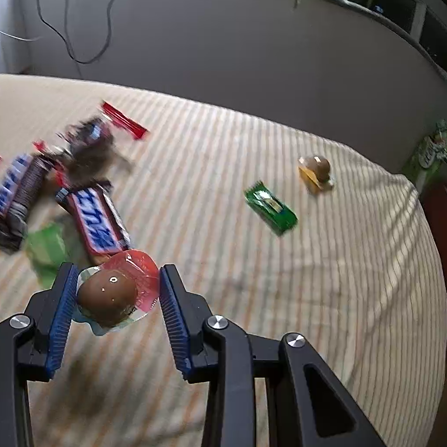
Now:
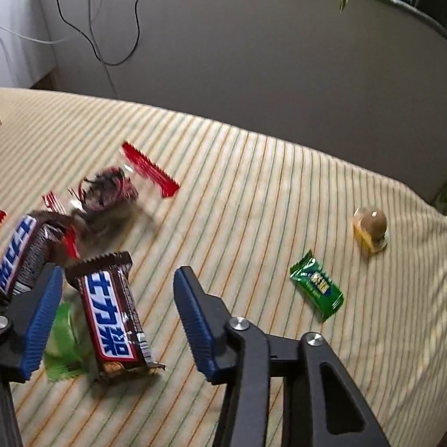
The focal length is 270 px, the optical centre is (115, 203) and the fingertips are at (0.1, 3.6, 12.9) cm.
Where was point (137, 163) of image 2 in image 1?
[114, 117]
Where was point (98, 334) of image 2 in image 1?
[87, 234]
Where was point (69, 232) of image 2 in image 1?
[58, 166]
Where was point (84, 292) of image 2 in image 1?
[73, 205]
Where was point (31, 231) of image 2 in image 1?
[27, 163]
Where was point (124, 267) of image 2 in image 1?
[107, 187]
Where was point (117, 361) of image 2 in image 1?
[106, 254]
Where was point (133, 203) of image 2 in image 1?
[110, 147]
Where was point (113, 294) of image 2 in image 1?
[99, 203]
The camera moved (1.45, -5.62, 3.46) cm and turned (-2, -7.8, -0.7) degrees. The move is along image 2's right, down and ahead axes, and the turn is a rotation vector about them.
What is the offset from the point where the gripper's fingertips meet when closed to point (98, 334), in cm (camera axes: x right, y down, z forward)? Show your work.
Match in image 1: (87, 234)
Lens distortion: too large to triangulate
Depth by eye: about 13.1 cm
Right of the camera: about -0.9 cm
Down from the camera: about 7.0 cm
From the fingertips = (right, down, depth) - fingertips = (-0.9, 7.0, 13.1) - (0.1, 3.6, 12.9) = (-1.0, 3.4, 0.2) cm
Is that point where the fingertips would close? no
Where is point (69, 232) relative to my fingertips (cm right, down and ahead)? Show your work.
Match in image 1: (58, 166)
Lens distortion: small
Without the rotation = (58, 166) rotated by (2, 7.8, 0.7) degrees = (96, 157)
Disparity in y = 157 - 232 = -75 px
Pixels from centre = 157 - 203 = -46 px
Depth = (focal length * move down - pixels from centre * move ahead) / disparity = (270 * (-5.62) - (-46) * 3.46) / (-75) = (-1517.4 - (-159.16)) / (-75) = -1358.24 / (-75) = 18.1 cm
Right of the camera = (x - centre x) * depth / focal length = (69 - 115) * 18.1 / 270 = -3.1 cm
Down from the camera = (y - centre y) * depth / focal length = (232 - 203) * 18.1 / 270 = 1.9 cm
From the fingertips = (right, down, depth) - fingertips = (-3.1, 1.9, 18.1) - (0.1, 3.6, 12.9) = (-3.2, -1.7, 5.2) cm
Is that point where the fingertips would close? no
